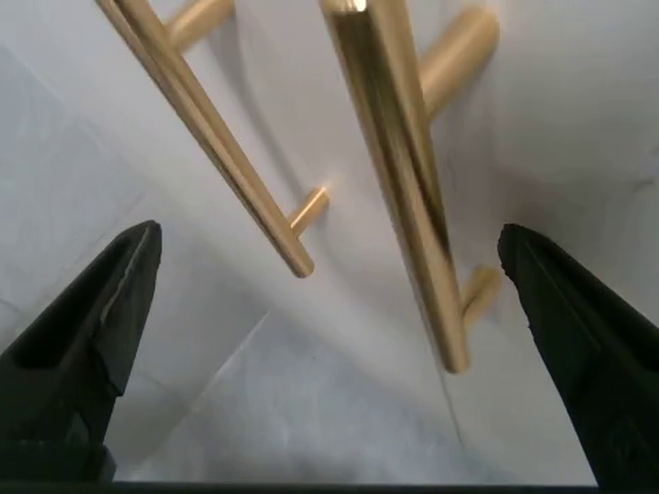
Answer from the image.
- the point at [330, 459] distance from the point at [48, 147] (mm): 560
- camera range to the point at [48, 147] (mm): 440
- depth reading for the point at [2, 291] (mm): 482
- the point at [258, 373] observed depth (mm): 790
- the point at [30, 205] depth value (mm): 460
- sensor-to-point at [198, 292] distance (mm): 697
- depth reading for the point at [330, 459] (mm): 677
